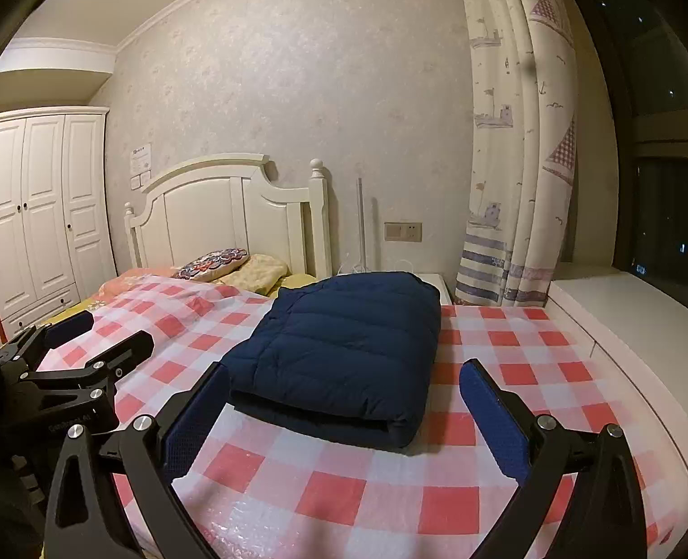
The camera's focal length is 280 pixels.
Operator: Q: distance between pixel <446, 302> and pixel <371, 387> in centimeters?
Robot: Straight line: 78.6cm.
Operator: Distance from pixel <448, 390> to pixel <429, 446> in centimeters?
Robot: roughly 10.3cm
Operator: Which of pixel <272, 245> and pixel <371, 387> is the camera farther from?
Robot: Pixel <272, 245> sits farther back.
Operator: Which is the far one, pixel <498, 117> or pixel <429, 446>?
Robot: Farther: pixel <498, 117>
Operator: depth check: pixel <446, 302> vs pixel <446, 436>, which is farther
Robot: Pixel <446, 302> is more distant.
